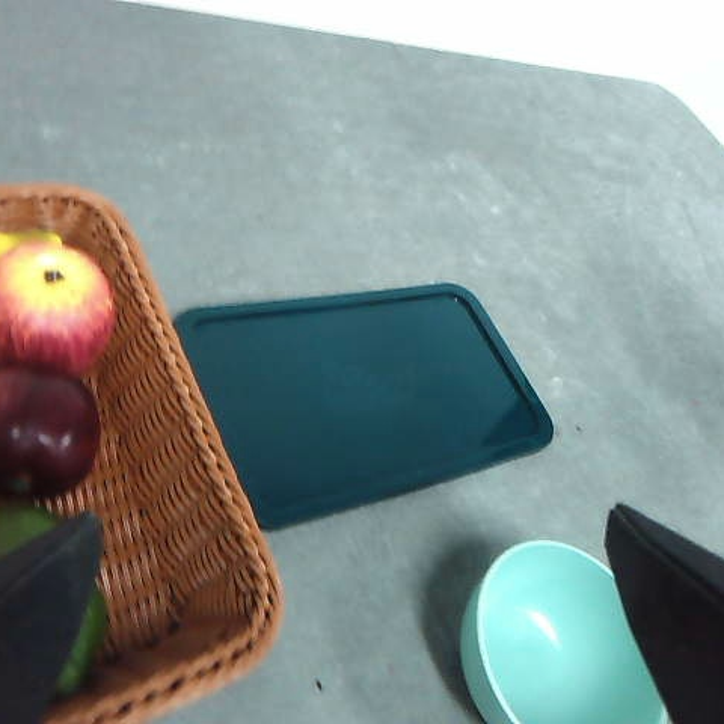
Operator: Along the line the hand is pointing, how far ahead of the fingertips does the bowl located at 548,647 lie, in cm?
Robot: 23.0 cm.
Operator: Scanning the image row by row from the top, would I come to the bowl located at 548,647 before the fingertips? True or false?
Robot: False.
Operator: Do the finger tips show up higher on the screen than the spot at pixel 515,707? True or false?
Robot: True.
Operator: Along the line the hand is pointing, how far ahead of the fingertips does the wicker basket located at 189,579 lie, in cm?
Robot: 17.9 cm.
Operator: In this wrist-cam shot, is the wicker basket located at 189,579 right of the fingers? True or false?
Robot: False.
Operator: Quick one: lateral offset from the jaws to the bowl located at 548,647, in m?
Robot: Right by 0.117 m.
